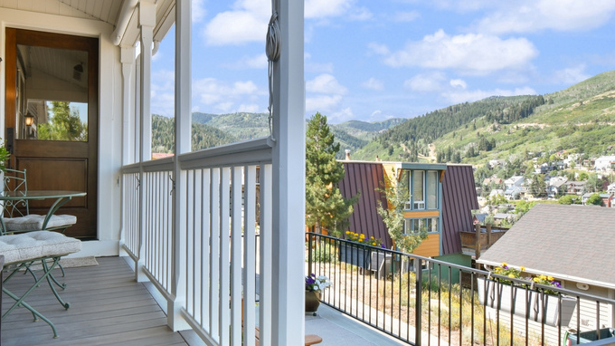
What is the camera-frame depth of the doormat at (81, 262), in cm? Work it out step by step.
Edge pixels: (59, 262), (97, 261)
Real size parallel to the image plane ≈ 36.4 cm
Size in pixels = √((97 - 59)² + (262 - 261)²) = 38 px
Focal length ≈ 460 px
Depth = focal length × real size / size in pixels = 460 × 36.4 / 38 = 440.6 cm
